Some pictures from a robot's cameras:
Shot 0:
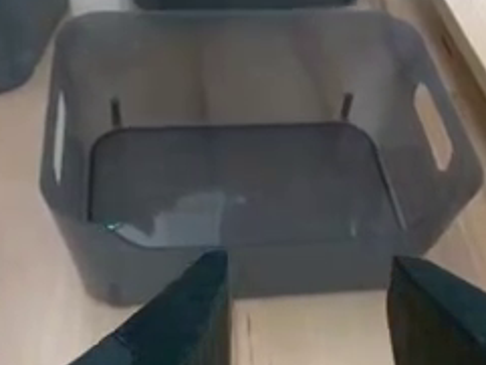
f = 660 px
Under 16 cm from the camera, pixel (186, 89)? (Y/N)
N
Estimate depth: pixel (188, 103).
40.3 cm
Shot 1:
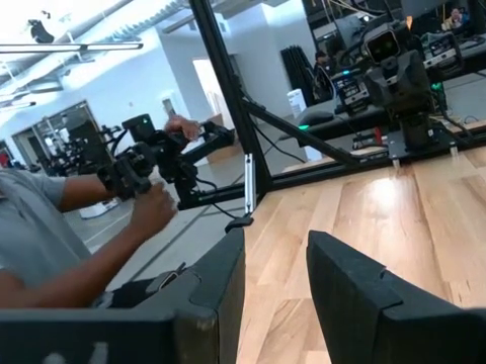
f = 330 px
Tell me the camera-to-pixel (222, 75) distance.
76.6 cm
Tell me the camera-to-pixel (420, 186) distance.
56.3 cm
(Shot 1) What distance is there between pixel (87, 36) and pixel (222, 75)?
500.3 cm
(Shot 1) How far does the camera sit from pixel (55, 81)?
493.7 cm
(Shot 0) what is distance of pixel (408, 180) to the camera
39.8 cm
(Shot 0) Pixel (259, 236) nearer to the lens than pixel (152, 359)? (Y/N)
N
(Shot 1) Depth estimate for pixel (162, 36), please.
530.0 cm
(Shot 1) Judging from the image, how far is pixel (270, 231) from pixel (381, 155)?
32.8 cm
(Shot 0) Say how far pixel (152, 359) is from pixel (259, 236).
29.6 cm
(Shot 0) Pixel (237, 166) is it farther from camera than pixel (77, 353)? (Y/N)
Y
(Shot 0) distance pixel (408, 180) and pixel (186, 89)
14.6 cm
